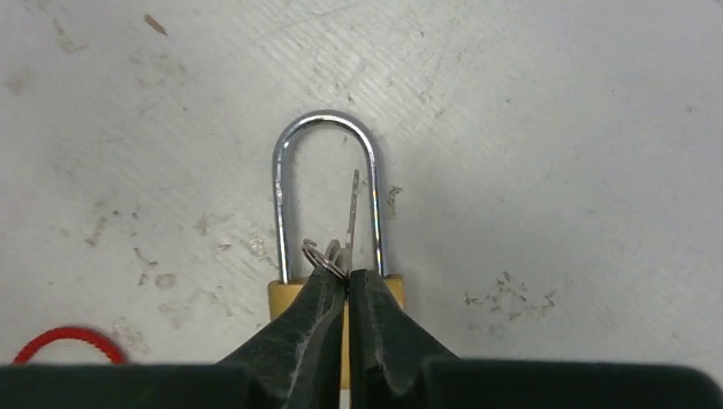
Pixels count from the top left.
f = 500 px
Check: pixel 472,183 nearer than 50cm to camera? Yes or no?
yes
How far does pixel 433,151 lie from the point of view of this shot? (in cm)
21.1cm
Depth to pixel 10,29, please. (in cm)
22.1cm
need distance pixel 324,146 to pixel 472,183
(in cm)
6.5cm
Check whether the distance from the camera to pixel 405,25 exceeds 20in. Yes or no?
no
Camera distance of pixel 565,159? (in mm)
206mm
